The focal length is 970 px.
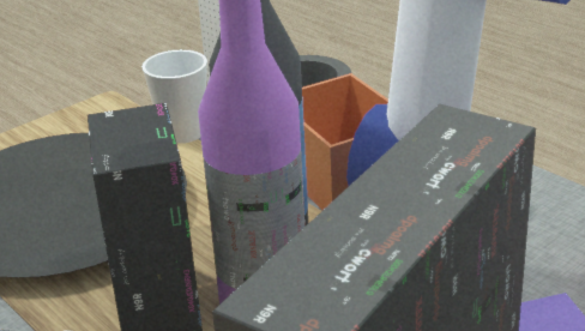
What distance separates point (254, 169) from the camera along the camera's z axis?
0.711 meters

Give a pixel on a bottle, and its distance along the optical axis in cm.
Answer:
(248,137), 69.6 cm

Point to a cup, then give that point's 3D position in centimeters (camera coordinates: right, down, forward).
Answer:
(178, 89), at (-12.1, -8.0, 101.5)

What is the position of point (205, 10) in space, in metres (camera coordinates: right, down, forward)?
(-0.226, -0.404, 2.501)

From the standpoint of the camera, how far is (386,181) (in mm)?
447

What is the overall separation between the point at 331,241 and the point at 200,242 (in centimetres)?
50.2

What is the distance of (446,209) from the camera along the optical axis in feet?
1.396

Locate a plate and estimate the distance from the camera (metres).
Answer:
[22, 211], 0.952 metres

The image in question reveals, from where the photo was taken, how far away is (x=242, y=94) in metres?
0.690

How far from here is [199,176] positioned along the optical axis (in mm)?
998

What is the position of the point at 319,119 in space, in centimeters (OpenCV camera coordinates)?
(2.8, -4.8, 100.7)

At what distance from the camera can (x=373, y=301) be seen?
0.375m

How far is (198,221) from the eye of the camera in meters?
0.929

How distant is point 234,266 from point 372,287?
1.280 ft

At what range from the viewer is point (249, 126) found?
0.693 metres

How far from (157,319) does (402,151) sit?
0.366 meters
